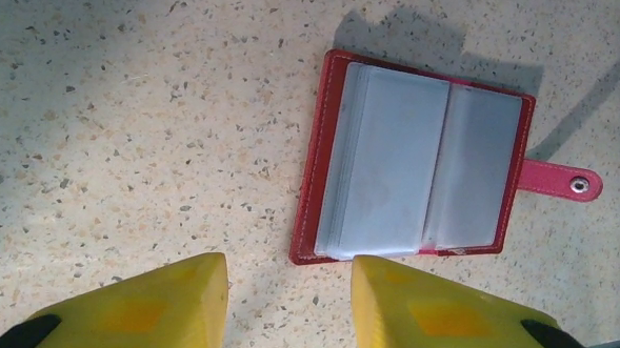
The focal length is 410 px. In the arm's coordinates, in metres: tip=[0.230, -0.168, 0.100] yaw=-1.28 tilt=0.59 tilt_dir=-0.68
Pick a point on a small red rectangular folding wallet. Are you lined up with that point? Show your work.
Small red rectangular folding wallet: pixel (422, 166)
Going straight down, the gripper lands at: (185, 178)
Offset right in the picture ≈ 0.120 m
Offset up in the picture ≈ -0.006 m (measured in the arm's xy plane; from this camera angle, the point appears above the landing spot)
Picture right, in the arm's axes = (cos(yaw), sin(yaw)) = (cos(-1.28), sin(-1.28)) = (0.287, -0.958)
Picture up, in the arm's axes = (-sin(yaw), cos(yaw)) = (0.958, 0.287)
Move = offset right · picture right + offset up · picture up = 0.120 · (0.287, -0.958) + (-0.006) · (0.958, 0.287) = (0.029, -0.117) m
Target = tip + move = (0.230, -0.168) + (0.029, -0.117) = (0.259, -0.285) m
Length of the move = √(0.029² + (-0.117)²) = 0.121 m
Lined up (within 0.02 m)? 0.121 ≥ 0.02, so no
